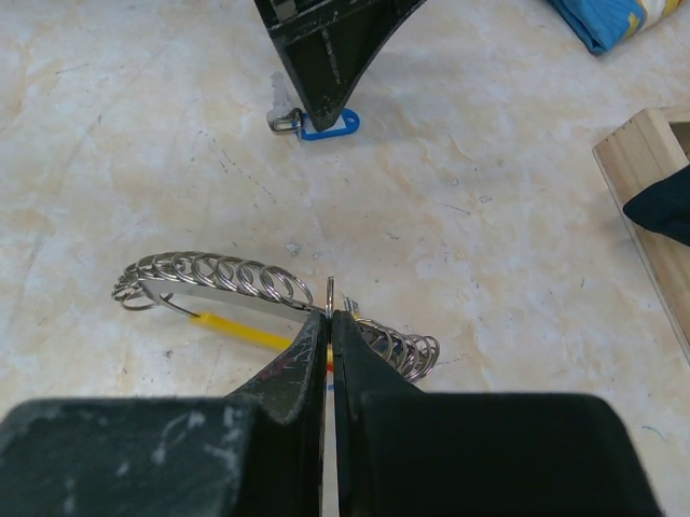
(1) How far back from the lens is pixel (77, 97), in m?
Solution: 0.255 m.
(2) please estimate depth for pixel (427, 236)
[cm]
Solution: 28.0 cm.
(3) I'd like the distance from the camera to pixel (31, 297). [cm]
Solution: 21.1 cm.
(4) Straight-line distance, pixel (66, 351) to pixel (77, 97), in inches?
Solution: 6.1 in.
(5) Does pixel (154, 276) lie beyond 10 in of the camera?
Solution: No.
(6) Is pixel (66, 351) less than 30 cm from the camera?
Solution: Yes.
